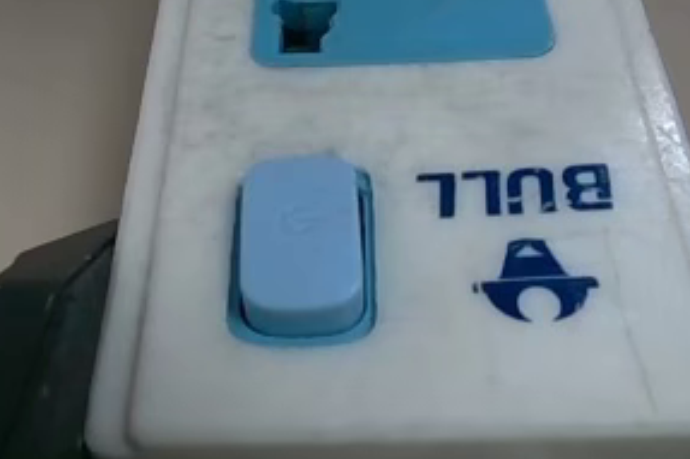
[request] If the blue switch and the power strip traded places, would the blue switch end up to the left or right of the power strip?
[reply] Right
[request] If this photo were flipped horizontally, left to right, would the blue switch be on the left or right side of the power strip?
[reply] Right
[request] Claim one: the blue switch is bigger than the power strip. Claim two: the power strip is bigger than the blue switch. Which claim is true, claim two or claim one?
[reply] Claim two
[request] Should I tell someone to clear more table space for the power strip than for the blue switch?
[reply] Yes
